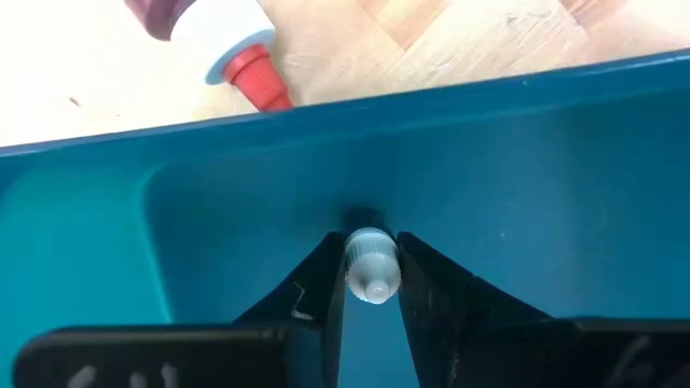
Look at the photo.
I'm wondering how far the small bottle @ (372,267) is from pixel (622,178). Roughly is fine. ~104mm.
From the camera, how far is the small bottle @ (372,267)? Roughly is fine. ~92mm.
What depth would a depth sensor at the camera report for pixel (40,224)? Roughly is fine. ~93mm.
